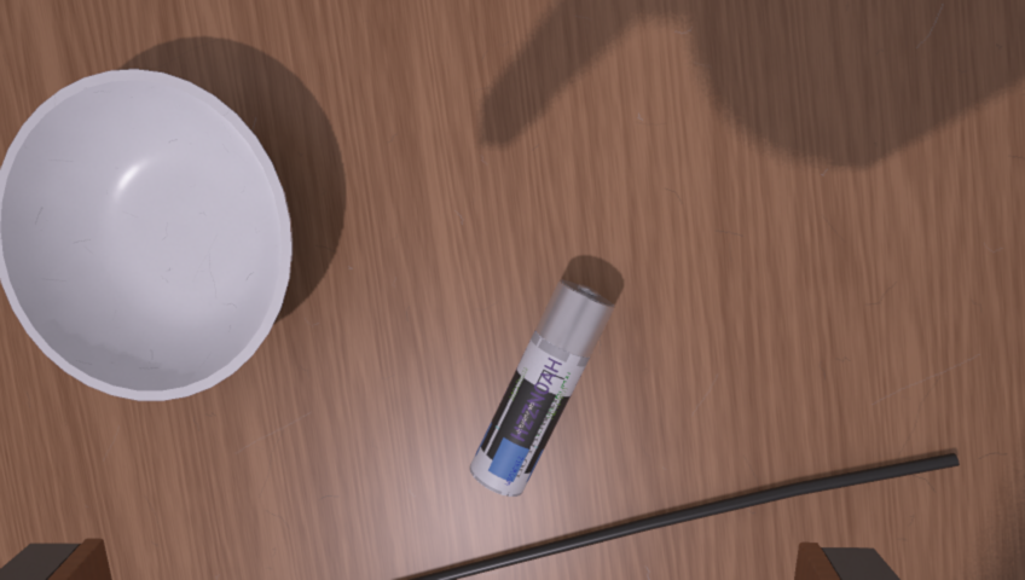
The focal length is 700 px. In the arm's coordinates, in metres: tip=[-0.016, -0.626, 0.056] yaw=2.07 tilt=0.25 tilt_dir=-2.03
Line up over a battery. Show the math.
Battery: pixel (540, 388)
Where the gripper would land: (545, 378)
Offset right in the picture ≈ -0.001 m
Offset up in the picture ≈ -0.003 m
Picture right, in the arm's axes = (cos(yaw), sin(yaw)) = (cos(2.07), sin(2.07)) = (-0.479, 0.878)
Picture up, in the arm's axes = (-sin(yaw), cos(yaw)) = (-0.878, -0.479)
Move = offset right * picture right + offset up * picture up = -0.001 * (-0.479, 0.878) + (-0.003) * (-0.878, -0.479) = (0.003, 0.001) m
Goal = tip + move = (-0.016, -0.626) + (0.003, 0.001) = (-0.013, -0.625) m
Distance to move = sqrt(0.003^2 + 0.001^2) = 0.003 m
Lined up before moving (within 0.02 m)? 0.003 < 0.02, so yes
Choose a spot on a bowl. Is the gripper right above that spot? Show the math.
Bowl: pixel (143, 235)
Where the gripper would land: (545, 378)
Offset right in the picture ≈ -0.136 m
Offset up in the picture ≈ 0.040 m
Picture right, in the arm's axes = (cos(yaw), sin(yaw)) = (cos(2.07), sin(2.07)) = (-0.479, 0.878)
Picture up, in the arm's axes = (-sin(yaw), cos(yaw)) = (-0.878, -0.479)
Move = offset right * picture right + offset up * picture up = -0.136 * (-0.479, 0.878) + 0.040 * (-0.878, -0.479) = (0.030, -0.139) m
Goal = tip + move = (-0.016, -0.626) + (0.030, -0.139) = (0.014, -0.765) m
Distance to move = sqrt(0.030^2 + (-0.139)^2) = 0.142 m
Lined up (within 0.02 m)? 0.142 >= 0.02, so no
